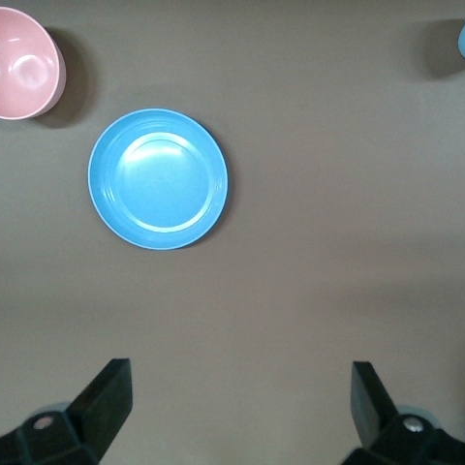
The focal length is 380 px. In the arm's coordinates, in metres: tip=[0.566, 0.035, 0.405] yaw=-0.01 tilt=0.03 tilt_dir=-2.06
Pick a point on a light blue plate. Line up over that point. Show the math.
Light blue plate: pixel (159, 177)
Where the gripper would land: (264, 234)
Offset right in the image: about -0.152 m
Offset up in the image: about 0.085 m
Image right, in the arm's axes = (cos(yaw), sin(yaw)) = (cos(-0.01), sin(-0.01)) = (1.000, -0.010)
Image up, in the arm's axes = (-sin(yaw), cos(yaw)) = (0.010, 1.000)
Move = offset right * image right + offset up * image up = -0.152 * (1.000, -0.010) + 0.085 * (0.010, 1.000) = (-0.151, 0.087) m
New position = tip + move = (0.566, 0.035) + (-0.151, 0.087) = (0.415, 0.122) m
Length of the move = sqrt((-0.151)^2 + 0.087^2) = 0.174 m
Lined up already (within 0.02 m)? 0.174 >= 0.02, so no
